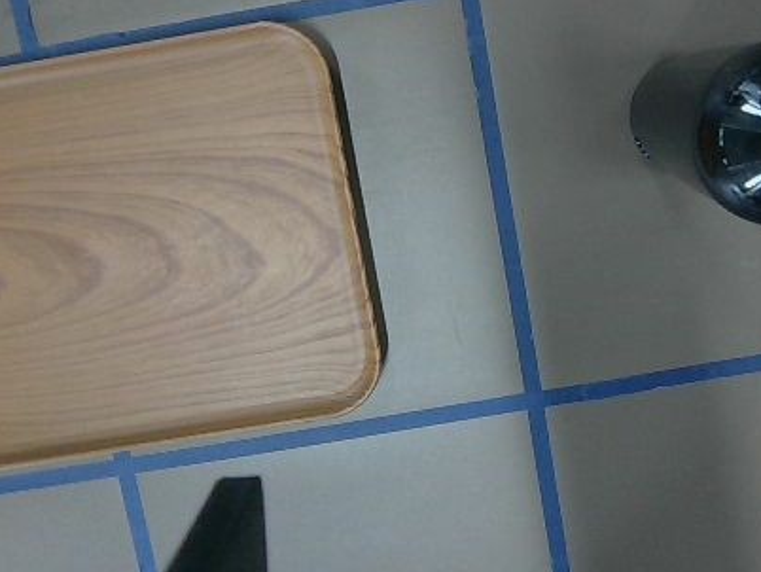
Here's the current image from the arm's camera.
How should I move, left or right, to get my gripper in line with the brown wooden tray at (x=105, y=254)? -> left
Report the depth value at the brown wooden tray. -> 49.6 cm
